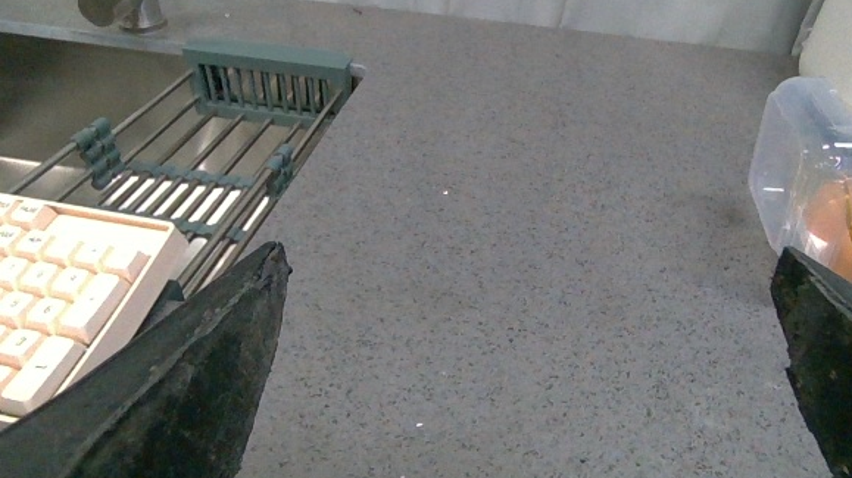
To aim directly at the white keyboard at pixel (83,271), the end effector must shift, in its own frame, down.
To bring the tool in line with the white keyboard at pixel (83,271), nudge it left.
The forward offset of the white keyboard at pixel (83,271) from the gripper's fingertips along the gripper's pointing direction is 165 millimetres.
